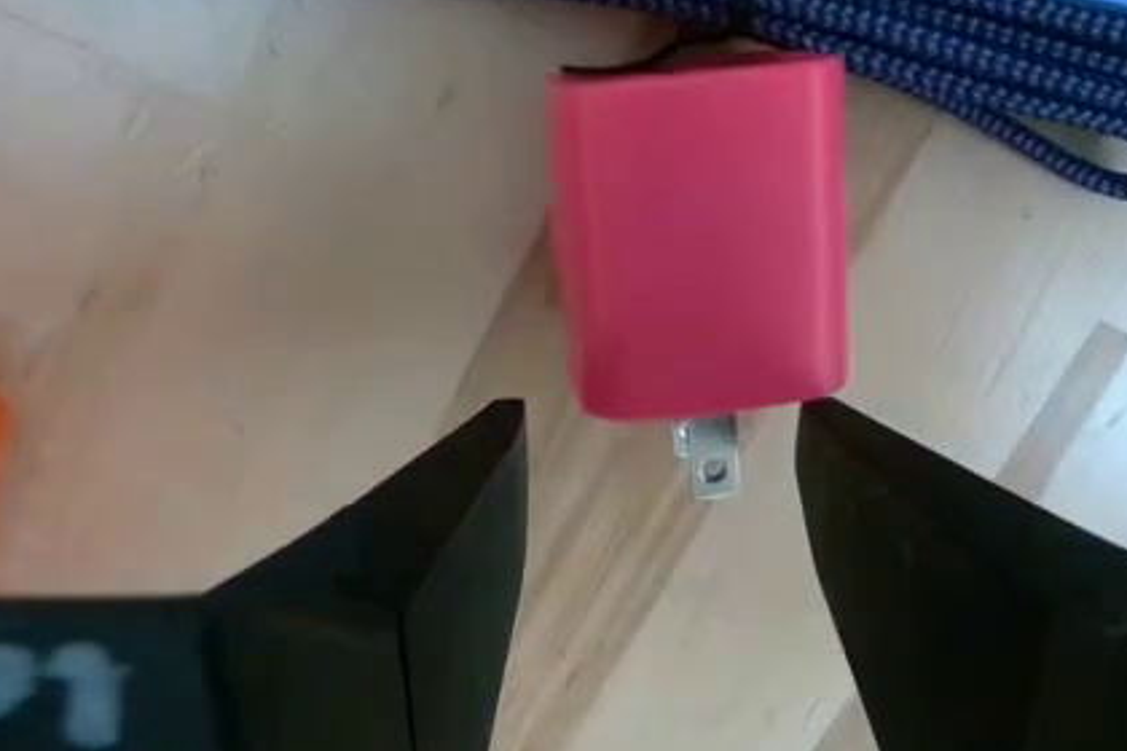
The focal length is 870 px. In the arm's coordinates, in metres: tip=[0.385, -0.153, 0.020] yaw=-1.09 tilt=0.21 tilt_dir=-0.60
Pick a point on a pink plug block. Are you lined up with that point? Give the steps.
Pink plug block: at (699, 148)
Going straight down, the gripper lands at: (627, 368)
Error right in the image ≈ 0.001 m
Error up in the image ≈ 0.036 m
Image right, in the arm's axes = (cos(yaw), sin(yaw)) = (cos(-1.09), sin(-1.09)) = (0.462, -0.887)
Image up, in the arm's axes = (-sin(yaw), cos(yaw)) = (0.887, 0.462)
Move = error right * image right + error up * image up = 0.001 * (0.462, -0.887) + 0.036 * (0.887, 0.462) = (0.032, 0.016) m
Goal = tip + move = (0.385, -0.153) + (0.032, 0.016) = (0.417, -0.137) m
Length of the move = sqrt(0.032^2 + 0.016^2) = 0.036 m
Lined up (within 0.02 m)? 0.036 >= 0.02, so no
